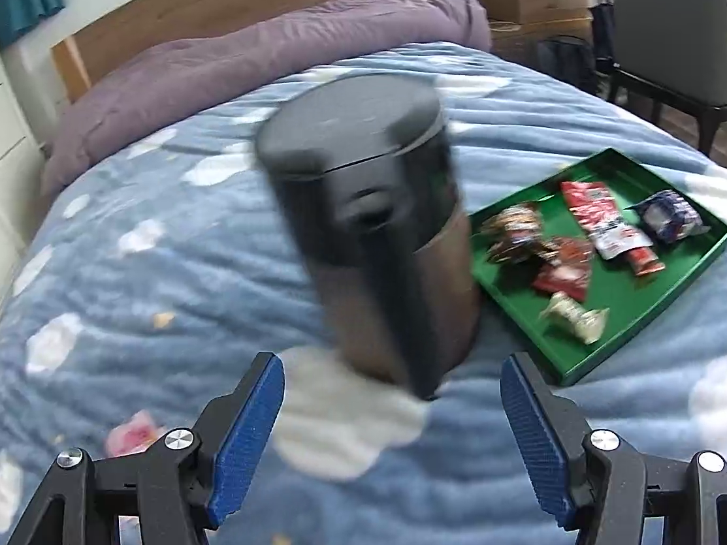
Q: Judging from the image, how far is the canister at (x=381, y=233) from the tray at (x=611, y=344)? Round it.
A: 26 centimeters
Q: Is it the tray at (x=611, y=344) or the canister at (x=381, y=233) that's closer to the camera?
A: the canister
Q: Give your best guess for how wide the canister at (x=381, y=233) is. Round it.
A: 12 centimeters
